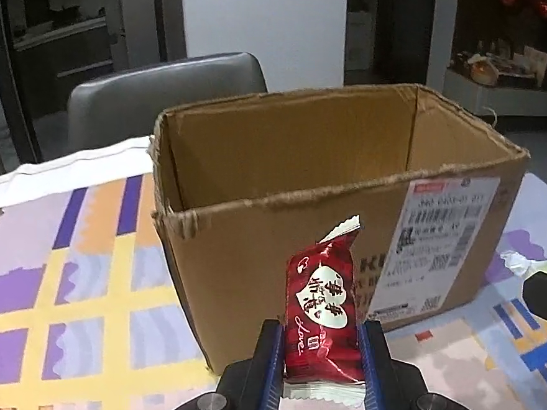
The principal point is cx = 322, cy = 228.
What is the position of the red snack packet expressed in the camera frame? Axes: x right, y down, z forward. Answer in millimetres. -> (1, 32, 108)
